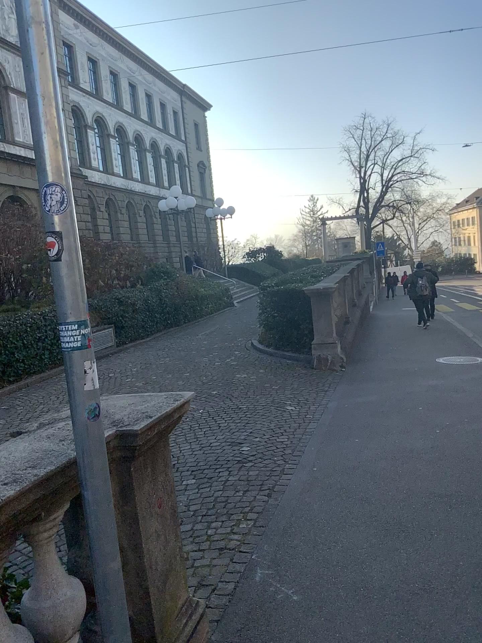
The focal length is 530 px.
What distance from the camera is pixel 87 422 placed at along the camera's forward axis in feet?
4.43

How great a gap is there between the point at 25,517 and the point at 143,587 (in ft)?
2.40

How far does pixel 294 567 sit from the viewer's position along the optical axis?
2.80 meters

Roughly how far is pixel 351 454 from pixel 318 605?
6.70 feet

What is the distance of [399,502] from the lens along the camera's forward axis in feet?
11.5

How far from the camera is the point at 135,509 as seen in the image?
192 cm

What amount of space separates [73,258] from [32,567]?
40.2 inches

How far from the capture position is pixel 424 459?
4.21 metres

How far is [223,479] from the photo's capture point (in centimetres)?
422

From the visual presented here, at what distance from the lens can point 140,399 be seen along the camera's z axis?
6.82ft

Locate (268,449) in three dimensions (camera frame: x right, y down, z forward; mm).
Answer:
(258, 1214, 4793)

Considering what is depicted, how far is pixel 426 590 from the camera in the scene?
99.7 inches

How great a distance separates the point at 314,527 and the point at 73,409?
7.73 ft

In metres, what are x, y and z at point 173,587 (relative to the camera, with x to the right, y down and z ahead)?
(-0.26, 1.08, 2.11)

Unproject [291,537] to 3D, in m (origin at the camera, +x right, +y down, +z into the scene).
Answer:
(0.30, 1.31, 3.14)

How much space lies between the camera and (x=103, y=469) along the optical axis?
4.59ft
